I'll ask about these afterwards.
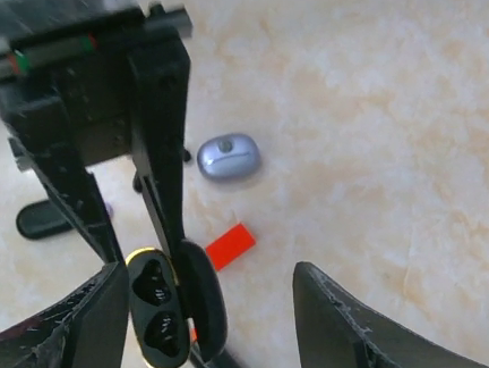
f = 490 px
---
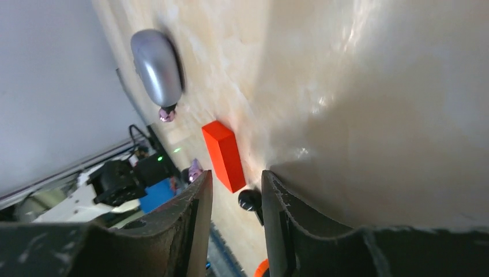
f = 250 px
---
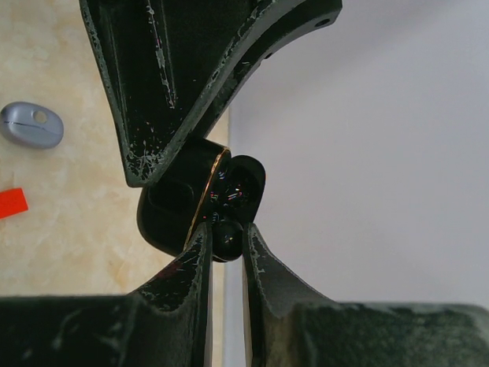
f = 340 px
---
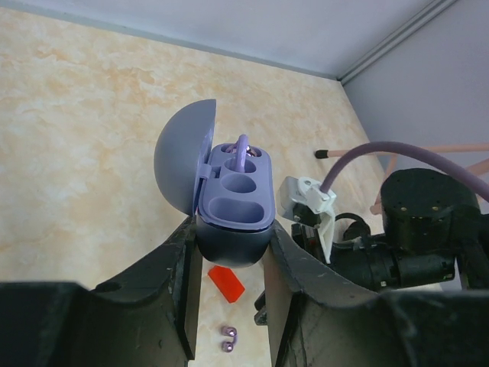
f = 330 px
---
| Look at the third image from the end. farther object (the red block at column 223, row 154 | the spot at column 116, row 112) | The spot at column 116, row 112. |
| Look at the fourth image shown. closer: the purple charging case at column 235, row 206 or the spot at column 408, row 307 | The spot at column 408, row 307. |
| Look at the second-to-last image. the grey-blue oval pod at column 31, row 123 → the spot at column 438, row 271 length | 580mm. |
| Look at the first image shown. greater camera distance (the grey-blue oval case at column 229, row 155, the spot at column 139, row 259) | The grey-blue oval case at column 229, row 155. |
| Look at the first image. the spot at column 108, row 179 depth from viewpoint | 517mm. |
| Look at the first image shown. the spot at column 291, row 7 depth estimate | 576mm. |
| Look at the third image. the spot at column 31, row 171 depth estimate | 377mm. |
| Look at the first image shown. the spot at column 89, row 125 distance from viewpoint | 210mm. |
